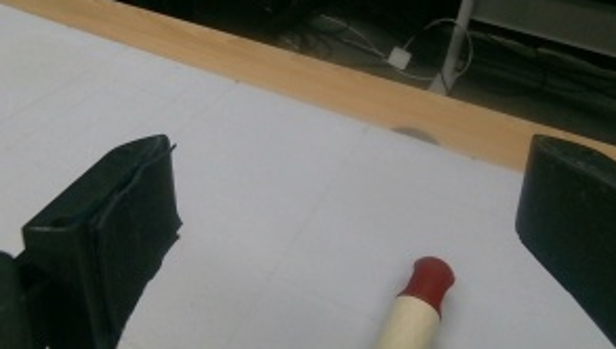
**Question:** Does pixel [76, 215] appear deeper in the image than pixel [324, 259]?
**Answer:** no

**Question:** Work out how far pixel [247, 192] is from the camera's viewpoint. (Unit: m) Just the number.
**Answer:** 0.294

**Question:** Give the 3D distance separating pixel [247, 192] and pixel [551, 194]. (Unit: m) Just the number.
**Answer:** 0.224

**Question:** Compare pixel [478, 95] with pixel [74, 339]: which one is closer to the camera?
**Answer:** pixel [74, 339]

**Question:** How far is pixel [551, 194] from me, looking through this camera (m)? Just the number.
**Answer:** 0.087

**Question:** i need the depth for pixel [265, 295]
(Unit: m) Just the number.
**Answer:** 0.242

